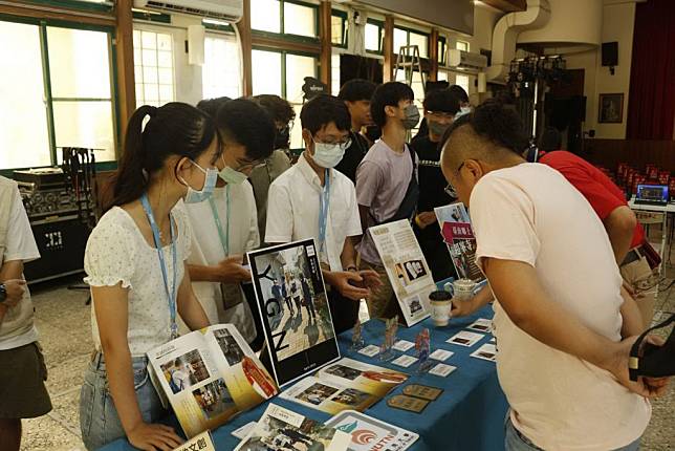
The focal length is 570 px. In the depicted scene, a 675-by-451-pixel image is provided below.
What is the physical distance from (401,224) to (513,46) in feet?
35.1

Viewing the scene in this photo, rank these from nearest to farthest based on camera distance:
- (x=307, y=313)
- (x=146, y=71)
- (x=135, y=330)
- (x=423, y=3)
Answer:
(x=135, y=330) < (x=307, y=313) < (x=146, y=71) < (x=423, y=3)

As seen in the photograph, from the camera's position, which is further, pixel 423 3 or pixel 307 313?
pixel 423 3

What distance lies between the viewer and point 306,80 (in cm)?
634

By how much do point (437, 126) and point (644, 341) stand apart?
7.60 ft

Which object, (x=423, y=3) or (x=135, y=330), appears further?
(x=423, y=3)

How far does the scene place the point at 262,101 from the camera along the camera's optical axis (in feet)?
9.75

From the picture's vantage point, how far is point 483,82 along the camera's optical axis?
11.2m

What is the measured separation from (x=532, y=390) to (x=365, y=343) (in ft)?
2.84

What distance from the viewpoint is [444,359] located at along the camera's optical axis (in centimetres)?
179

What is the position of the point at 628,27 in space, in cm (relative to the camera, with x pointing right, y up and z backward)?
(619, 421, -1205)

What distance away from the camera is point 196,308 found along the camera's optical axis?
5.27 ft

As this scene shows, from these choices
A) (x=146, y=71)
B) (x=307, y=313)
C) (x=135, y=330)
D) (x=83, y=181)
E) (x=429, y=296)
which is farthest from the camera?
(x=146, y=71)

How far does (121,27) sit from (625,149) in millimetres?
10980

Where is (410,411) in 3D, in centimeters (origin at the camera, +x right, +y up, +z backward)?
(19, -48, -145)

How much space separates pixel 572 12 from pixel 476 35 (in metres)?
1.96

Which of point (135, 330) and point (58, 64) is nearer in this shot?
point (135, 330)

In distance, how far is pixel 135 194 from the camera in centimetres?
136

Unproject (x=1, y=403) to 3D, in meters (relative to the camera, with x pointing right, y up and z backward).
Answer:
(-1.13, -0.60, -1.90)

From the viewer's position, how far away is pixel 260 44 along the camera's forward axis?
653cm

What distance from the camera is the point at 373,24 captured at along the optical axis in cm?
842

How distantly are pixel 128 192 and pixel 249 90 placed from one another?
516cm

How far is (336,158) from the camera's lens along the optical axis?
2.13 meters
